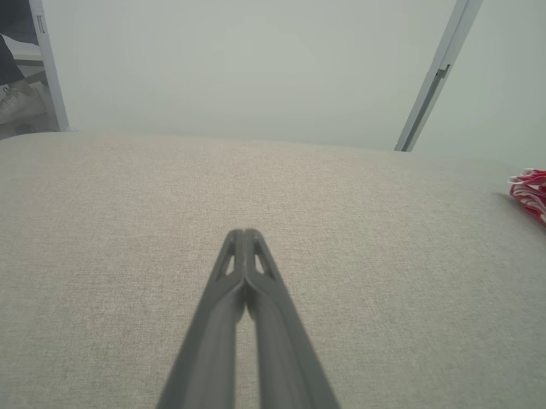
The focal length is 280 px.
Input: Quick one: depth of the point at x=156, y=68, in mm?
Output: 678 mm
Input: dist the point at x=137, y=188 to the point at x=405, y=348, in mm?
Output: 308 mm
Input: Tell me the distance from the camera to the point at x=137, y=188. Report lengths in mm.
Output: 318 mm
Input: nearer the camera? the point at x=405, y=348 or the point at x=338, y=229
Output: the point at x=405, y=348
